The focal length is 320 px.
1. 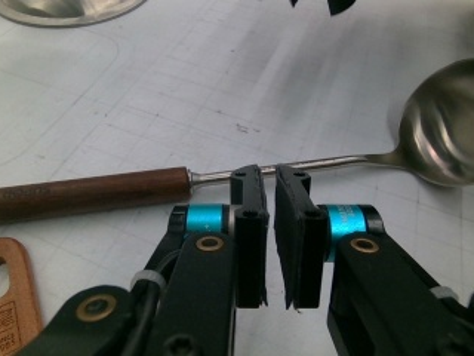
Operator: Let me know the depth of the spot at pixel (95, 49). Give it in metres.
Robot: 0.244 m
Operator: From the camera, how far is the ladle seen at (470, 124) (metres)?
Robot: 0.175 m
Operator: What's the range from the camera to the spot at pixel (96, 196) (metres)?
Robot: 0.157 m
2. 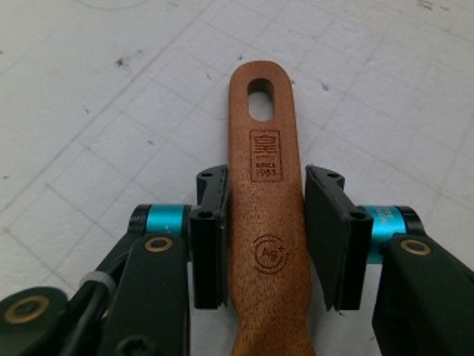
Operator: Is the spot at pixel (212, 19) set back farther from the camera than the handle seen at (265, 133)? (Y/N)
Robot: Y
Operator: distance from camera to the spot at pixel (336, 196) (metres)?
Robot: 0.078 m
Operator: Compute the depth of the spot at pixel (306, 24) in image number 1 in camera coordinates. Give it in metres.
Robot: 0.280 m
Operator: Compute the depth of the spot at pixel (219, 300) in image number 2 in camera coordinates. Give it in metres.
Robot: 0.076 m
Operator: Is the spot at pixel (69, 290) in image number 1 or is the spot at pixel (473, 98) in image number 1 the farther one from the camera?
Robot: the spot at pixel (473, 98) in image number 1
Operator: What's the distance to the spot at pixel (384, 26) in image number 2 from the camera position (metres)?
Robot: 0.147 m
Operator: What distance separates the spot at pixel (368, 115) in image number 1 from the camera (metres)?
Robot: 0.219 m
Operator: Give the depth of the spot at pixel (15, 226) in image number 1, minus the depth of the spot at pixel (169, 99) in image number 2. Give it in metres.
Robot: 0.029 m
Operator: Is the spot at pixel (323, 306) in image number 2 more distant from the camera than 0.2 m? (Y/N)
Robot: N
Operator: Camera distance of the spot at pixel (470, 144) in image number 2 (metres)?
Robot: 0.122 m
